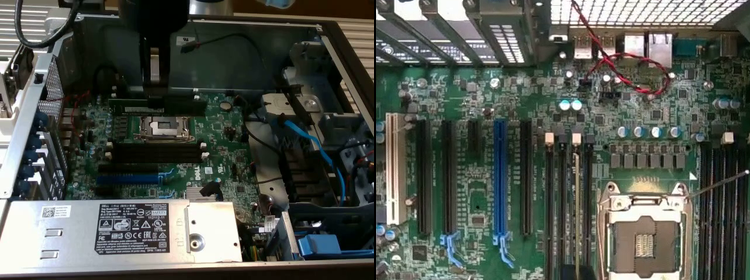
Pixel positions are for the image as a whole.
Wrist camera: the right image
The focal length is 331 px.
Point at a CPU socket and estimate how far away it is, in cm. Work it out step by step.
Location: (645, 241)
Endpoints: (605, 242), (692, 243)
Size in the image = sqrt((692 - 605)**2 + (243 - 242)**2) = 87 px
True size ~ 7.1 cm
Depth = focal length * true size / size in the image = 331 * 7.1 / 87 = 27.0 cm
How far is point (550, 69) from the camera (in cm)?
26.4
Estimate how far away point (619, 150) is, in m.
0.266
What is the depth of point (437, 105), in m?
0.264
